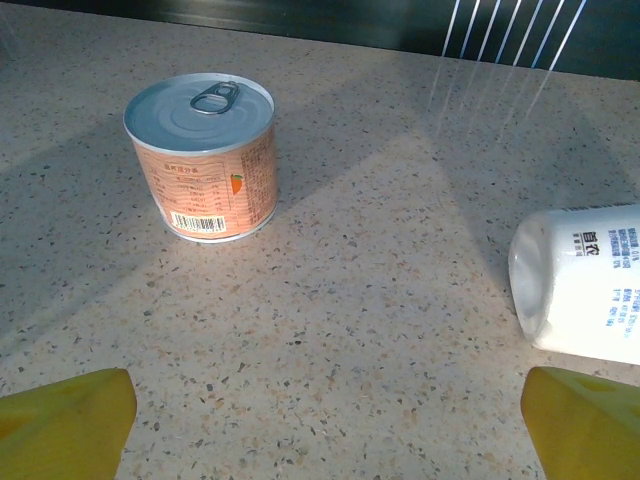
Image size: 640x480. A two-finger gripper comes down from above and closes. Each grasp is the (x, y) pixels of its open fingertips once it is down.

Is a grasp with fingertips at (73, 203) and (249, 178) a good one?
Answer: No

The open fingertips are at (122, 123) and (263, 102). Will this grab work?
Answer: No

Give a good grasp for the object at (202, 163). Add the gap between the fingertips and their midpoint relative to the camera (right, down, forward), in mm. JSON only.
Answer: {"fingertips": [[124, 171], [289, 150]], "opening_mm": 90, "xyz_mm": [-61, -47, 217]}

